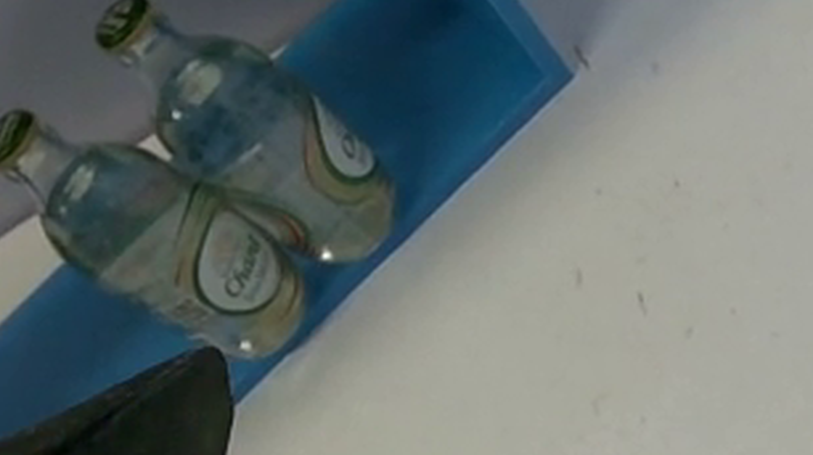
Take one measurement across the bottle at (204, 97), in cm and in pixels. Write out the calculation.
Physical size ≈ 16.5 cm
Edges: (101, 22), (387, 232)
Apparent size = sqrt((387 - 101)^2 + (232 - 22)^2) = 355 px
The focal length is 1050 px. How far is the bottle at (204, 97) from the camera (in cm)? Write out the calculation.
Depth = focal length * physical size / apparent size = 1050 * 16.5 / 355 = 48.8 cm
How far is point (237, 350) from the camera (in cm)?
51.9
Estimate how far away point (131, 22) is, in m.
0.422
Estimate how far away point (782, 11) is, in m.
0.506
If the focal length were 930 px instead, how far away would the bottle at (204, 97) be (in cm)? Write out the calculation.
Depth = focal length * physical size / apparent size = 930 * 16.5 / 355 = 43.2 cm
